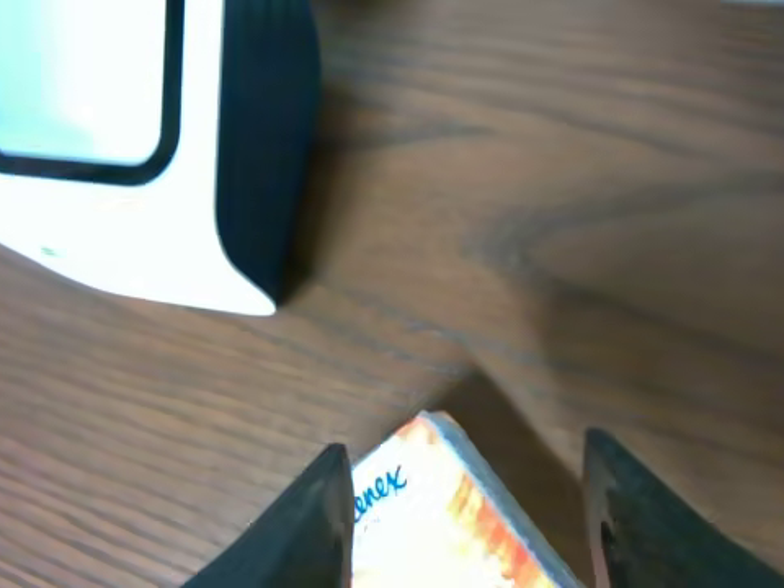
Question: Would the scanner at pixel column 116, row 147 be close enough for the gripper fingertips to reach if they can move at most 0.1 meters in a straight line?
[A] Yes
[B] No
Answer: [B]

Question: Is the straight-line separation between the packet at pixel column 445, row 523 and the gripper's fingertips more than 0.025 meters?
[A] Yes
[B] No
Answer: [A]

